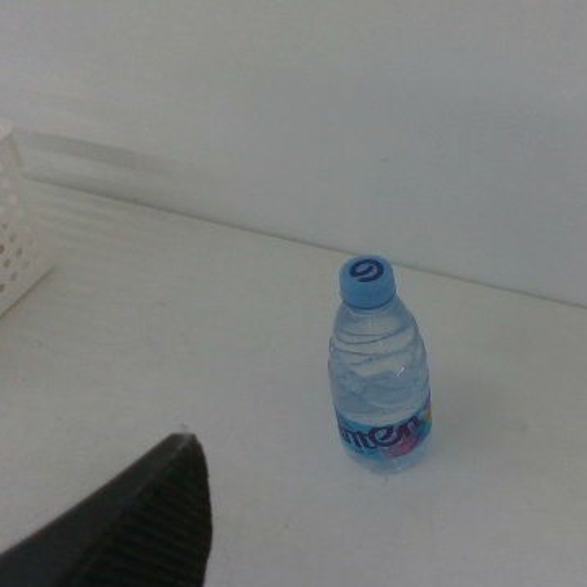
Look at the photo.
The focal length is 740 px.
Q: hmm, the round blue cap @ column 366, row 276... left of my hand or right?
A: Left.
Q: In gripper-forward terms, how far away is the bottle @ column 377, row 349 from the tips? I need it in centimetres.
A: 29.5 centimetres.
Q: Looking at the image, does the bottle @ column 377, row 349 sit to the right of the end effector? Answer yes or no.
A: No.
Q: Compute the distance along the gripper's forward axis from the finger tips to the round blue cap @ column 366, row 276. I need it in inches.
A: 11.4 inches.
